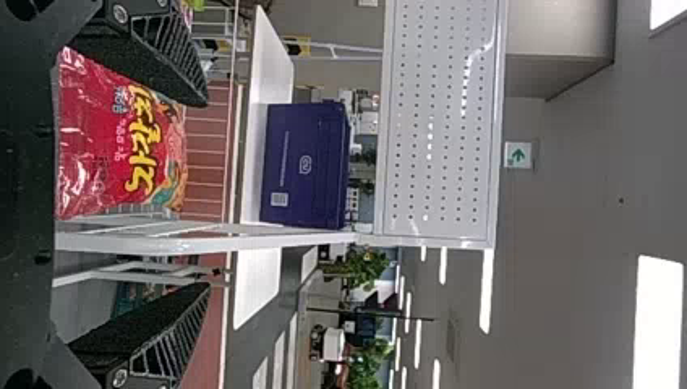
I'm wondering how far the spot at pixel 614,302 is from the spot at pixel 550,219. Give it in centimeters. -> about 90.5 cm
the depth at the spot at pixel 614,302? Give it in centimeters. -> about 200.3 cm
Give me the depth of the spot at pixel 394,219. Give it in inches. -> about 22.1 in
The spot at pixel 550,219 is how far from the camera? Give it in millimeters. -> about 2802 mm
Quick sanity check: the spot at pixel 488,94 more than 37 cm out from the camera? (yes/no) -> yes
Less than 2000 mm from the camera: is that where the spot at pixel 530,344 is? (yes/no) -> no
